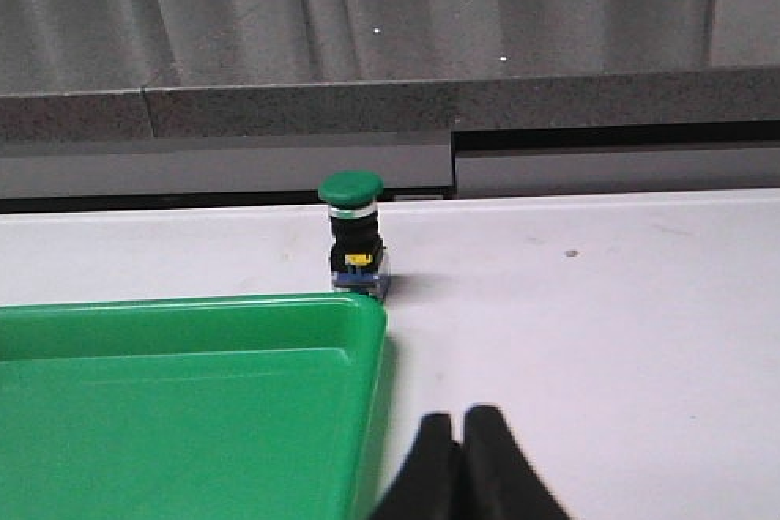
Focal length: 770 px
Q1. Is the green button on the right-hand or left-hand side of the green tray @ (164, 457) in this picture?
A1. right

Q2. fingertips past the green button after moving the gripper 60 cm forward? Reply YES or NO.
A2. YES

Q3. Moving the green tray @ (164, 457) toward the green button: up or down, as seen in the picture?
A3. up

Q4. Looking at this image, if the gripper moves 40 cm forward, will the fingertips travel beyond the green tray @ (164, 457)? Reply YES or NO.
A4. YES

